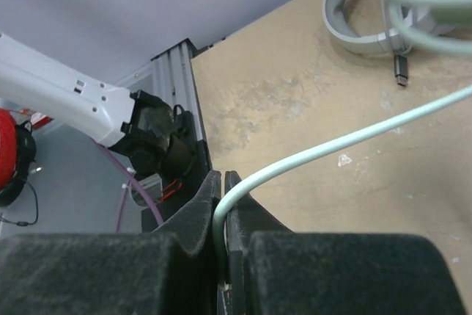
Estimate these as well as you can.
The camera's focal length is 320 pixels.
does the white-grey headset fall within 10 centimeters of gripper tips
(Y/N)
N
